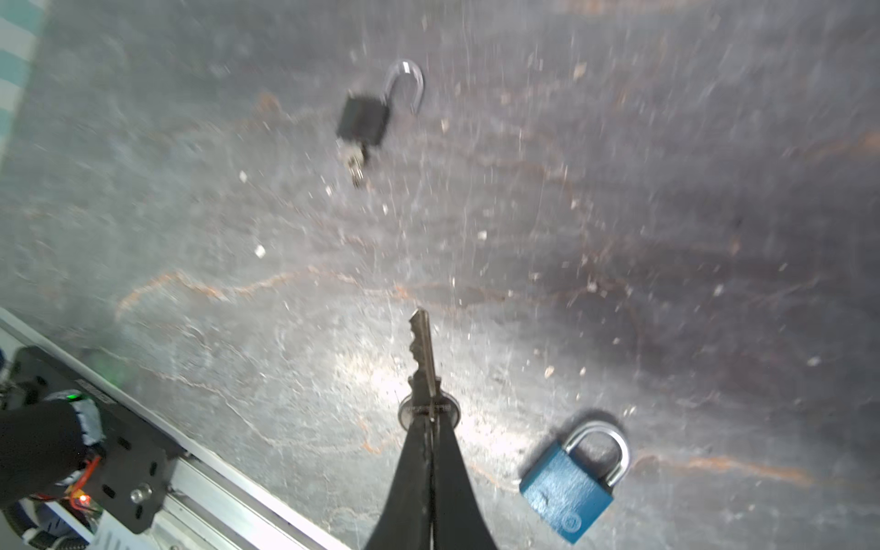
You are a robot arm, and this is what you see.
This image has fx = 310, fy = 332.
Operator: In image coordinates where y increases downward, which object has the smaller y value: the lock at (365, 117) or the blue padlock at (566, 495)?
Robot: The lock.
Operator: For a person facing the camera, which one is on their right, the lock at (365, 117) or the blue padlock at (566, 495)?
Robot: The lock.
Operator: To make the lock at (365, 117) bump the blue padlock at (566, 495) by a sideways shove, should the shove go leftward or rightward, as the camera sees it?
Robot: Rightward.
